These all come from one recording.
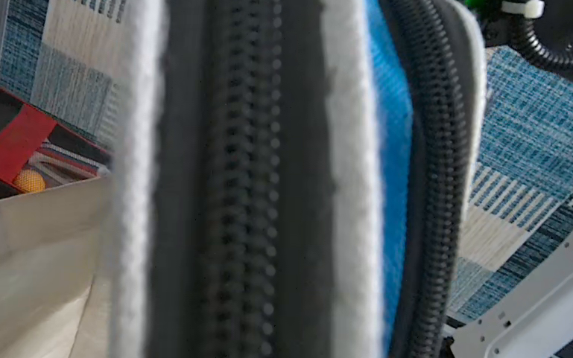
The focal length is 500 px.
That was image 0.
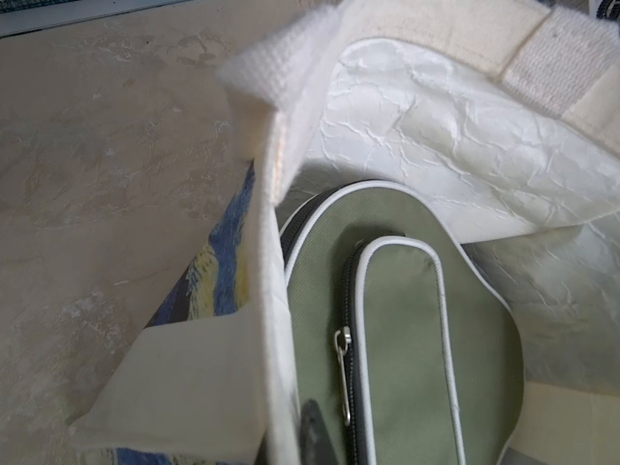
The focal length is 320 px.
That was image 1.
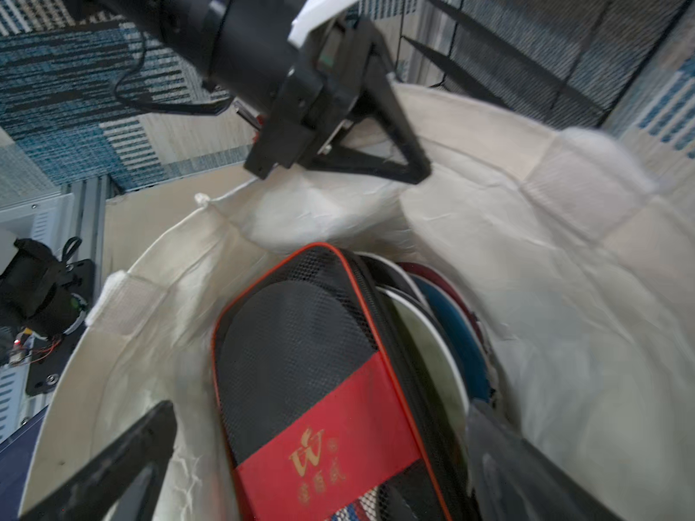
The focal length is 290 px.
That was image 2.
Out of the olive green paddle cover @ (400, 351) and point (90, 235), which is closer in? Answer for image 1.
The olive green paddle cover @ (400, 351)
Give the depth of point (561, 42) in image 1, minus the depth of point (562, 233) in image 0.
-68.0 centimetres
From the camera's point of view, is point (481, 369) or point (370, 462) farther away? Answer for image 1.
Point (481, 369)
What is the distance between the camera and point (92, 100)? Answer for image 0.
79.7 centimetres
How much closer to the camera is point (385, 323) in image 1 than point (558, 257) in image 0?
31.4 centimetres
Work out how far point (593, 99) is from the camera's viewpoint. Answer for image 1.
14.4 centimetres
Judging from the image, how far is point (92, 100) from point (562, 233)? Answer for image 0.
75.3 centimetres
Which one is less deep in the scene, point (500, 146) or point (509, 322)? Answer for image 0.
Point (509, 322)
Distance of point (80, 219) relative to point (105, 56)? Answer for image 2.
27.9 centimetres
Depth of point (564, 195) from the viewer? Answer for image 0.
78.7 centimetres
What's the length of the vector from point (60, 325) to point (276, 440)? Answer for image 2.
38.2 centimetres
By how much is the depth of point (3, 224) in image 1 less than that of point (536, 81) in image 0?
47.9 centimetres
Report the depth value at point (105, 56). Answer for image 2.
45.3 centimetres
